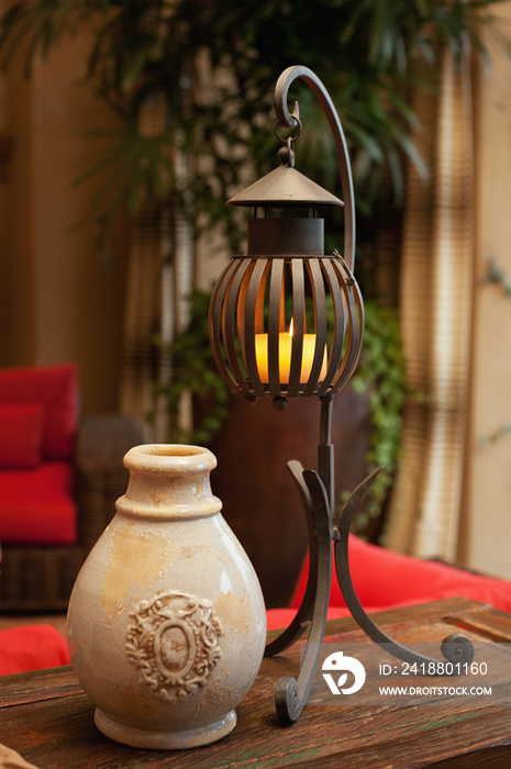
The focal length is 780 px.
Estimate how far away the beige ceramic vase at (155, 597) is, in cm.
79.6
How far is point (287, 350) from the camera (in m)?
0.966
